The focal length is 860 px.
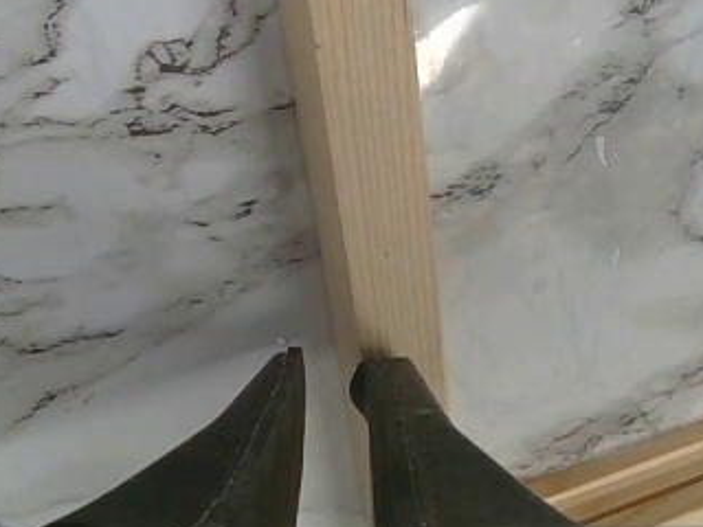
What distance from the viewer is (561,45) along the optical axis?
6.14 inches

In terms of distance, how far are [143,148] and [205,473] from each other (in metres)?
0.067

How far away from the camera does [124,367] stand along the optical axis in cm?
15.8

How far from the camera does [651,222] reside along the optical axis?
0.593 ft

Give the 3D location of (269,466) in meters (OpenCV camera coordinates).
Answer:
(-0.009, 0.022, 0.095)

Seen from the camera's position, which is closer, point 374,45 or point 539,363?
point 374,45

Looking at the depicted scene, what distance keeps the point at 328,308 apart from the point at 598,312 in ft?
0.205

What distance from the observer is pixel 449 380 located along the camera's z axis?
0.183 metres

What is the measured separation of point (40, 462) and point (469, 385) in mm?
87

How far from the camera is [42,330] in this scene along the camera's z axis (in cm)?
15.0

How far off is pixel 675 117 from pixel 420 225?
5.9 centimetres

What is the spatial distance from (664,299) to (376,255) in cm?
7.6

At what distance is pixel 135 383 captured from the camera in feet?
0.524

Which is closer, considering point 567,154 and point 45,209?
point 45,209

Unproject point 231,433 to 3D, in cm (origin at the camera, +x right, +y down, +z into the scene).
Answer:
(-1.4, 2.0, 10.3)

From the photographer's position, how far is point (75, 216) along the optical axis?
0.143 m

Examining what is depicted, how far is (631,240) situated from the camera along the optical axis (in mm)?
181

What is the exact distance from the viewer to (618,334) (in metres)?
0.192

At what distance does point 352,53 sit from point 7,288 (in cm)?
6.9

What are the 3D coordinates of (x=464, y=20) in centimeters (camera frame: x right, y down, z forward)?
(2.0, -4.2, 14.8)

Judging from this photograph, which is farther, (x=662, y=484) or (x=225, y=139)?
(x=662, y=484)

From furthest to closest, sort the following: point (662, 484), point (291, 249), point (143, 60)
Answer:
1. point (662, 484)
2. point (291, 249)
3. point (143, 60)

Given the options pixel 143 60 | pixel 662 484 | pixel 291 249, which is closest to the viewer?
pixel 143 60
